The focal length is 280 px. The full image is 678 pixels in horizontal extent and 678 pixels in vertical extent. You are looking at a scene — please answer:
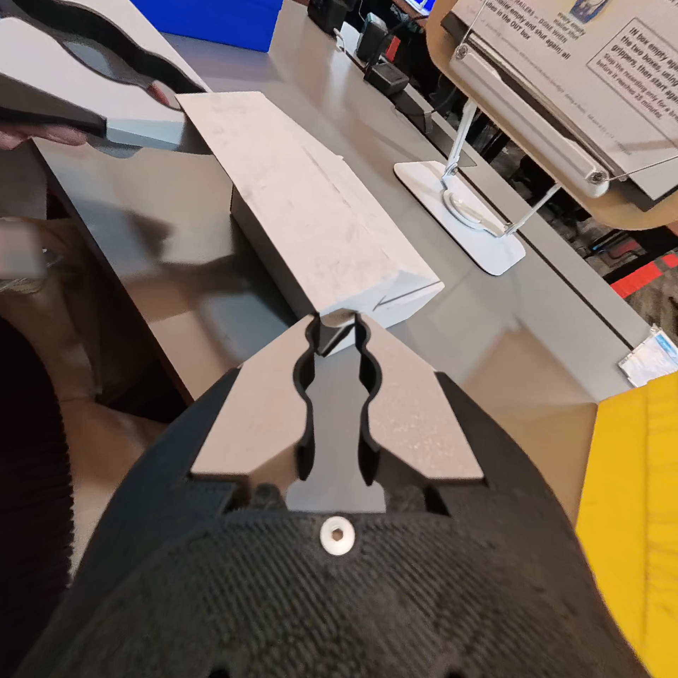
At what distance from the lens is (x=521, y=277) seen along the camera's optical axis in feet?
1.403

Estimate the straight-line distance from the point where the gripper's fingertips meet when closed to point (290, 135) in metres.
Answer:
0.112

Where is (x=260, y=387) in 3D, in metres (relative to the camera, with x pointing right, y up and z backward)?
(-0.024, -0.015, -0.086)

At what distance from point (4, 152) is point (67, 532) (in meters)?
0.788

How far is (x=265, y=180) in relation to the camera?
148 millimetres

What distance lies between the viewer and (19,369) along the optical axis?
0.172 m

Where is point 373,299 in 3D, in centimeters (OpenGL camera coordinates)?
(1.8, 2.1, -15.2)

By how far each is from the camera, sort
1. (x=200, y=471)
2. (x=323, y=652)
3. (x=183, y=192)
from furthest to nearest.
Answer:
(x=183, y=192)
(x=200, y=471)
(x=323, y=652)

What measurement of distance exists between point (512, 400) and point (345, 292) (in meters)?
0.239

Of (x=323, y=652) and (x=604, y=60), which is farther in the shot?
(x=604, y=60)

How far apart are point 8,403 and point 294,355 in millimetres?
179

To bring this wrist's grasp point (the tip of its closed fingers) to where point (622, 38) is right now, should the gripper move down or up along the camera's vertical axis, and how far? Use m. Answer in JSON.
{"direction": "up", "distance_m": 0.251}

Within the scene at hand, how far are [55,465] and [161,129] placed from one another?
200 mm

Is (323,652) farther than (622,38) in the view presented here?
No

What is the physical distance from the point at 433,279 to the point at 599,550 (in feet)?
0.754

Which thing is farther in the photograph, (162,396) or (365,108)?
(365,108)

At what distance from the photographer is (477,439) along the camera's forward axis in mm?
72

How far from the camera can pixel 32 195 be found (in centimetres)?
58.8

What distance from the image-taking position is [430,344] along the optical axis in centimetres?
27.2

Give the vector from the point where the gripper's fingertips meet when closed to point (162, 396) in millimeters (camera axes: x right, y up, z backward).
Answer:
(-197, -79, -166)

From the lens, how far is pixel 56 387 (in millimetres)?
208

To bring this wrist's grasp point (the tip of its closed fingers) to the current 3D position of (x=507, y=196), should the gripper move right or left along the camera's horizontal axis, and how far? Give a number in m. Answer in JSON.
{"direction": "right", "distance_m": 0.350}

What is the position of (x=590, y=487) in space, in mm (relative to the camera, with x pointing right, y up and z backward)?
(225, -132, -254)

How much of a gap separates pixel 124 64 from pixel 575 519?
0.446m

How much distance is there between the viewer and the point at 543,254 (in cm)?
51.2

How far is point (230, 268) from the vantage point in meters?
0.219

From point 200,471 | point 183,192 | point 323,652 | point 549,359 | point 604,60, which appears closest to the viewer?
point 323,652
